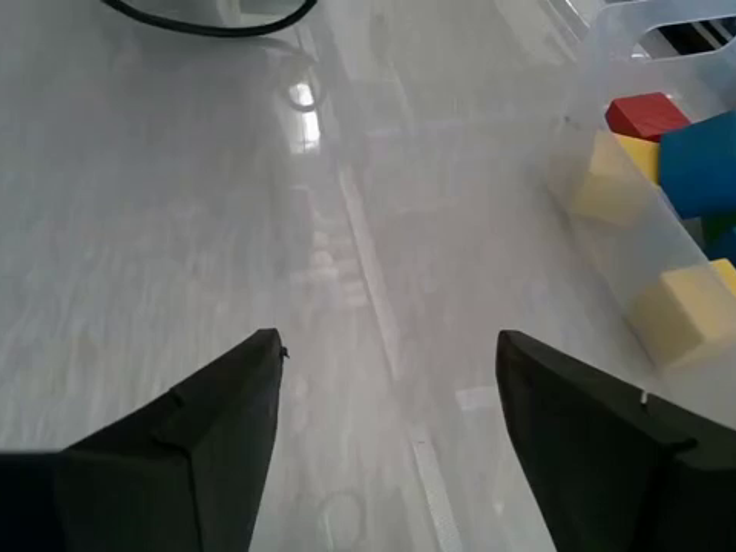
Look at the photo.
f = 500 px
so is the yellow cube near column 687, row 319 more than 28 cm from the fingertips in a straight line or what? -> No.
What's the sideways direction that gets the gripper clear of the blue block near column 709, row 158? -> left
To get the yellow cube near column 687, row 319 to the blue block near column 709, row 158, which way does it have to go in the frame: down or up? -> up
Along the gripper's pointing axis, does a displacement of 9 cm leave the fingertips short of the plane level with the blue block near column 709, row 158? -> Yes.
